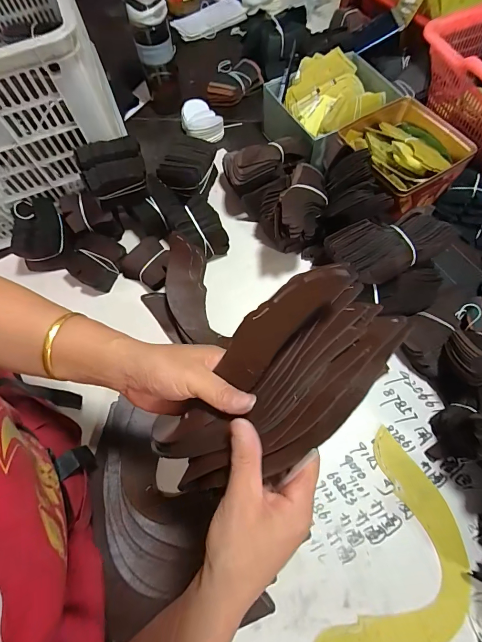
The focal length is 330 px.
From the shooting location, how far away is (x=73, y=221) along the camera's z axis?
59.1cm

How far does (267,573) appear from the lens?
0.717 feet

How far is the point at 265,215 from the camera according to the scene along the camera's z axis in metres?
0.593

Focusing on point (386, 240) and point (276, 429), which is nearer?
point (276, 429)

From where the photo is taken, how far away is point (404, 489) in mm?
482

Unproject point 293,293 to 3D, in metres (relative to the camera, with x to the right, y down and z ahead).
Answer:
(0.043, -0.022, 0.267)

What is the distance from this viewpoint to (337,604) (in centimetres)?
43.1

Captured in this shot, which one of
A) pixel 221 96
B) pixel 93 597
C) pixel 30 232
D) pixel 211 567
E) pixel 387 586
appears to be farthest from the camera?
pixel 221 96

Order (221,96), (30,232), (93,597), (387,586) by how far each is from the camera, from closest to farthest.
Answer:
(93,597) → (387,586) → (30,232) → (221,96)

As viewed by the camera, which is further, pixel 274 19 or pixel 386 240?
pixel 274 19

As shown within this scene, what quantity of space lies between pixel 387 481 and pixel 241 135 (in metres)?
0.792

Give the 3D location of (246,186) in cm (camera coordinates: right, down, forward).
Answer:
(0.9, -24.7, 59.8)

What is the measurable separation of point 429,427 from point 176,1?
128.4 cm

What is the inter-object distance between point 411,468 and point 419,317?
0.238 meters

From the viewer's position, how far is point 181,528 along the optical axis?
44.7 cm

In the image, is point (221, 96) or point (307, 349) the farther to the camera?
point (221, 96)

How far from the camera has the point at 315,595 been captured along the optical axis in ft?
1.420

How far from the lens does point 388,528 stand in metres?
0.462

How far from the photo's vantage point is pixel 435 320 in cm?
53.2

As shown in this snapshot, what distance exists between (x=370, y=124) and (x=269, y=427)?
0.683 metres

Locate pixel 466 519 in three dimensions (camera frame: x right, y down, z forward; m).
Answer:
(0.320, 0.282, 0.463)

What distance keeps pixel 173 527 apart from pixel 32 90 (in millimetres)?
645

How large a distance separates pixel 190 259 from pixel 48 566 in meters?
0.456
